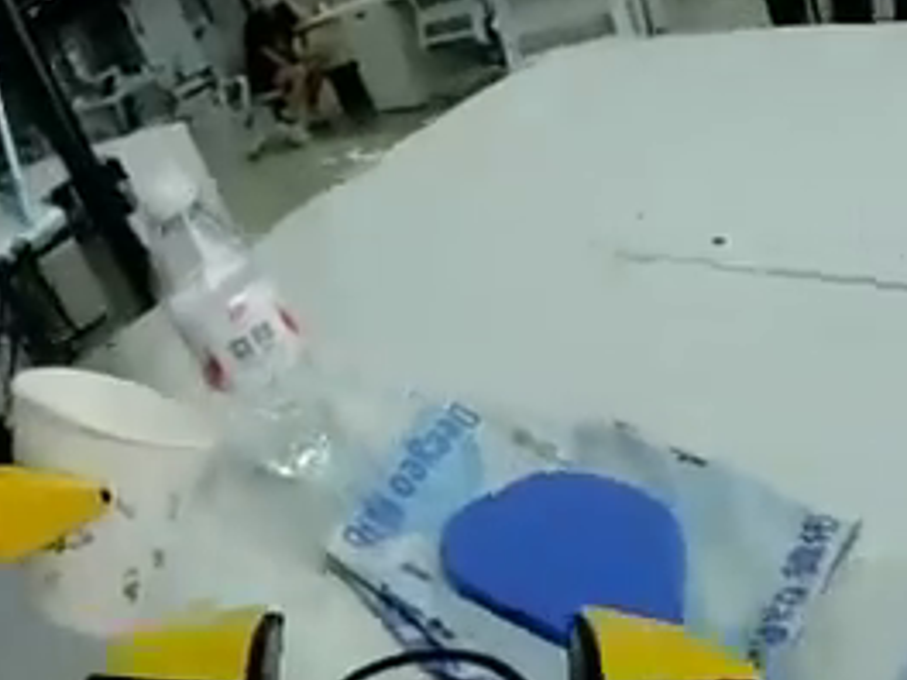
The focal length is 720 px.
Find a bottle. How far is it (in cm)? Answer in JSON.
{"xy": [231, 321], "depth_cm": 34.8}
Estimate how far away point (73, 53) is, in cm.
524.4
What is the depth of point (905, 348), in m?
0.297
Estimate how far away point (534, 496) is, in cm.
29.9
